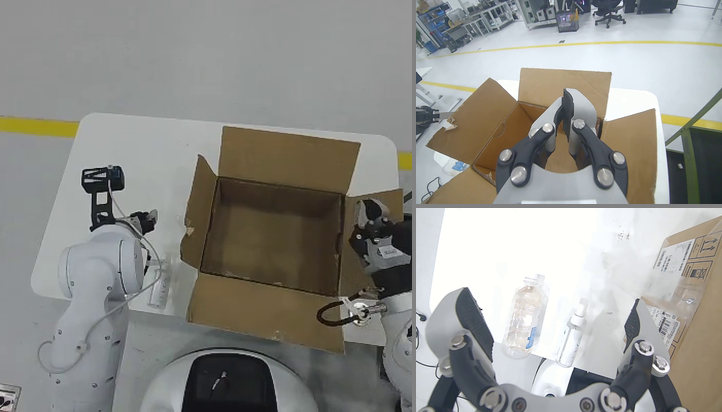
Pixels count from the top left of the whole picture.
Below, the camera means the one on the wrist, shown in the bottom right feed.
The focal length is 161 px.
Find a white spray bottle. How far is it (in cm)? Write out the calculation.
Position in the image: (572, 337)
Edges: (562, 366), (585, 298)
Span in the image = sqrt((585 - 562)**2 + (366 - 298)**2) = 72 px
Real span ~ 15.4 cm
Depth = focal length * real span / span in the image = 161 * 15.4 / 72 = 34.4 cm
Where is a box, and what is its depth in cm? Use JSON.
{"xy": [715, 302], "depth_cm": 14.7}
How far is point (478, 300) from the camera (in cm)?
38.2
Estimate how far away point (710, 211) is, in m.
0.301
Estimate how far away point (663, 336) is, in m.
0.216
